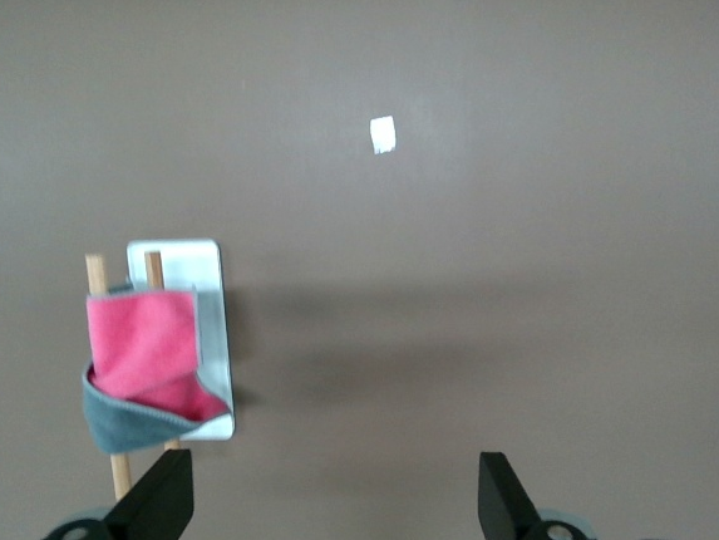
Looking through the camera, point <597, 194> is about fifty-three centimetres away.
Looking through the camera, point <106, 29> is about fifty-three centimetres away.
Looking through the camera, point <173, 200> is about fifty-six centimetres away.
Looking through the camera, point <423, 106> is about fifty-two centimetres away.
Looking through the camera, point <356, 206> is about fifty-four centimetres away.
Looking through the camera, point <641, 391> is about fifty-five centimetres away.
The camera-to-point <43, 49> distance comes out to fifty-four centimetres.
